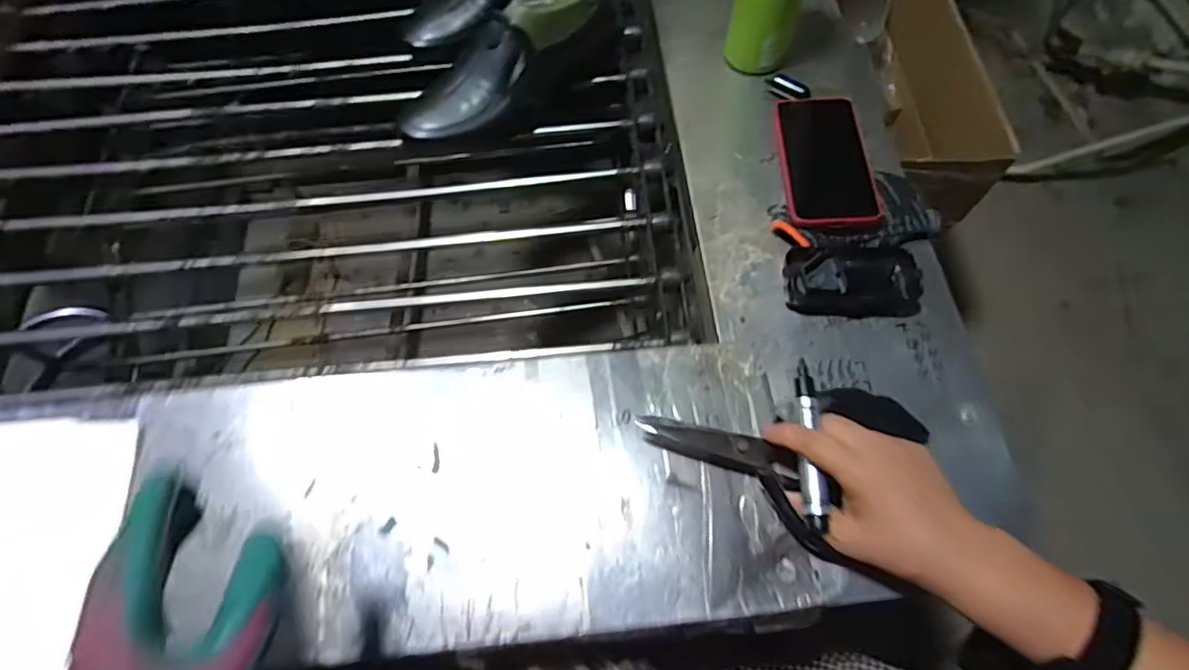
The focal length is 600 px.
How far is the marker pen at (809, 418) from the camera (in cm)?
43.3
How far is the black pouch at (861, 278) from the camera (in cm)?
51.9
